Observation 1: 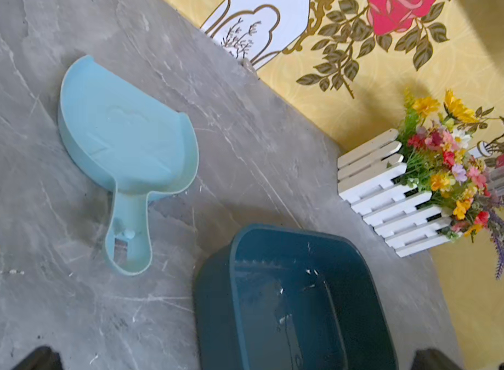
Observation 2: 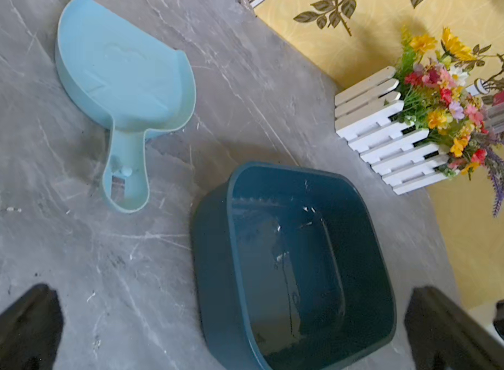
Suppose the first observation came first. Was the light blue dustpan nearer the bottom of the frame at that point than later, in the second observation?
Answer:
Yes.
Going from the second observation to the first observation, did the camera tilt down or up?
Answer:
Up.
